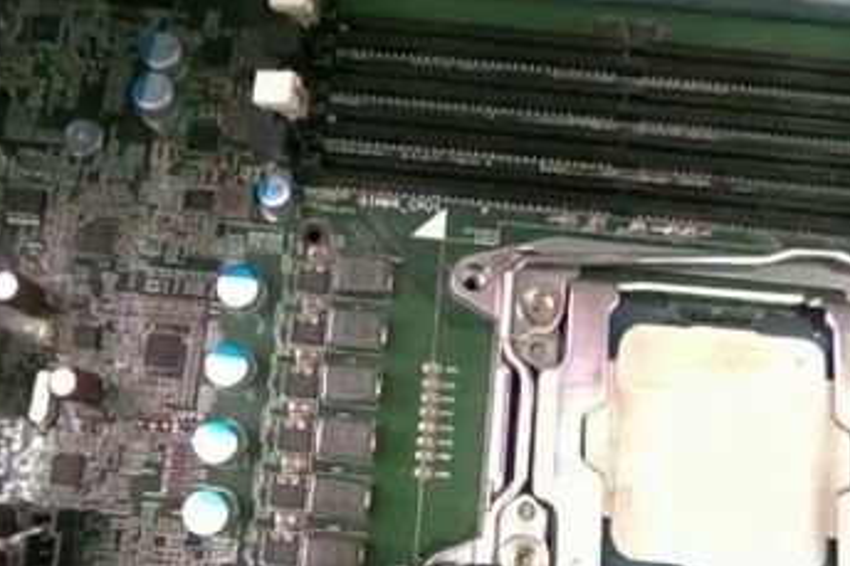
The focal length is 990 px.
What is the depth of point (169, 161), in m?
0.199
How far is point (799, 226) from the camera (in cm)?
19.4
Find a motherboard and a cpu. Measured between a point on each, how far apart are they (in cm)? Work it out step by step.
Motherboard: at (147, 364), depth ≈ 18.8 cm
Cpu: at (707, 446), depth ≈ 17.7 cm
Difference across the image ≈ 10.5 cm
Depth difference = 18.8 - 17.7 = 1.1 cm
Straight-line distance = √(difference across the image² + depth difference²) = √(10.5² + 1.1²) = 10.6 cm
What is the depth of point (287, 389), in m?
0.186
